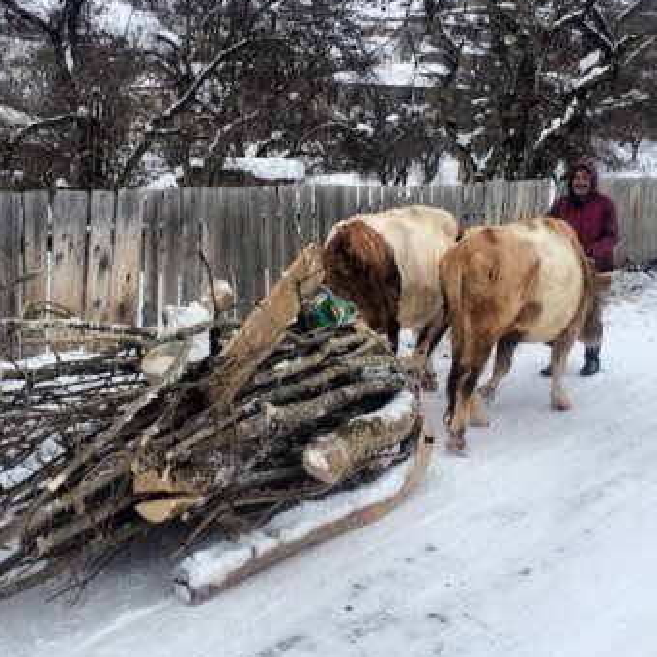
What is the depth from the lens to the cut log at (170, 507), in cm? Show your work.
Opposite edges: (135, 511), (205, 498)
Actual size across the line of sight ≈ 26.8 cm
Size in the image = √((205 - 135)² + (511 - 498)²) = 71 px
Focal length ≈ 830 px
Depth = focal length × actual size / size in the image = 830 × 26.8 / 71 = 313.3 cm
